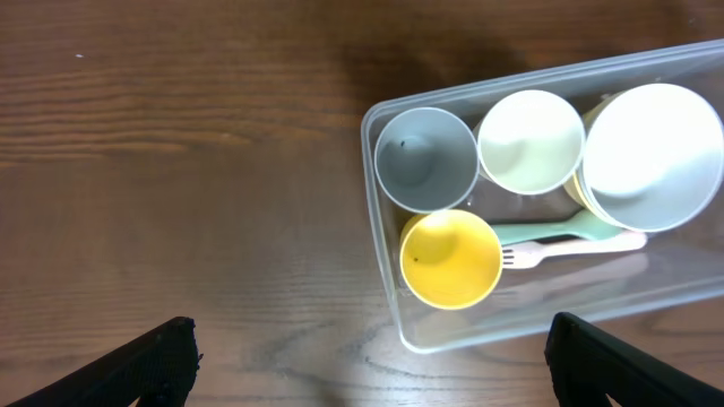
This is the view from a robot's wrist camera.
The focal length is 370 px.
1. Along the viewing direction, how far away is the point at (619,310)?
28.7 cm.
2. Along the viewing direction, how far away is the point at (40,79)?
33.6 cm.
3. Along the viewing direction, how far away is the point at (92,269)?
35.4 cm.
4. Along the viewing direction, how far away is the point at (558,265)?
37.4 cm.
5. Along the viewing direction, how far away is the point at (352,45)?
34.6 cm.
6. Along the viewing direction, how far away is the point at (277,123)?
34.9 cm.
